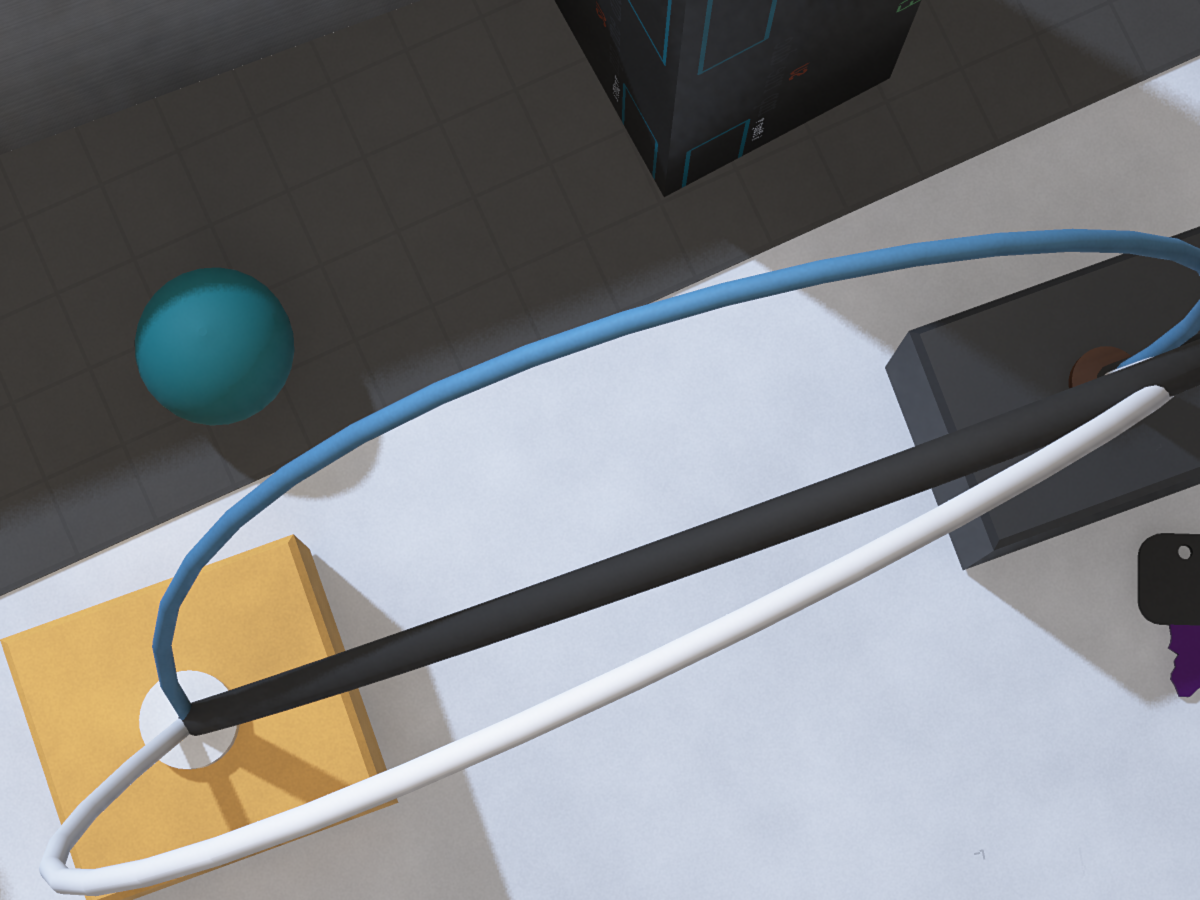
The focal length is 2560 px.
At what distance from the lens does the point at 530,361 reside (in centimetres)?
47.3

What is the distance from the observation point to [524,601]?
0.52 meters

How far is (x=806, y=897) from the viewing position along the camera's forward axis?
69.5 centimetres

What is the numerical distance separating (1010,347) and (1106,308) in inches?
1.06

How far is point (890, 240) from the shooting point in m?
0.72

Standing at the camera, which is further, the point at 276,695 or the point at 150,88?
the point at 150,88

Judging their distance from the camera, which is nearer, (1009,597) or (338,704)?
(338,704)

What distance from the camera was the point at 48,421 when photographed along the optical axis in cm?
71.2

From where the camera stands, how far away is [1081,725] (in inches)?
27.63

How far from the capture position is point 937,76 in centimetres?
72.6

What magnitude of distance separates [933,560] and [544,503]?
10.9 centimetres

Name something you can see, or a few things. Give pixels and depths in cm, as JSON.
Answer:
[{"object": "ball", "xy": [214, 346], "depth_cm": 67.2}]

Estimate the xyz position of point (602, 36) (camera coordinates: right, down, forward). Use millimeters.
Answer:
(1, -110, 678)

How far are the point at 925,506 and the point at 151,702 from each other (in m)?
0.22

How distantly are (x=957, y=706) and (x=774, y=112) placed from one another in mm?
170

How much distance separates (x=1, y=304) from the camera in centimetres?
71.6

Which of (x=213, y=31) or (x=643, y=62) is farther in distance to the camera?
(x=213, y=31)

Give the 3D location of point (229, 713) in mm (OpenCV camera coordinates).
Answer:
(-89, 63, 615)
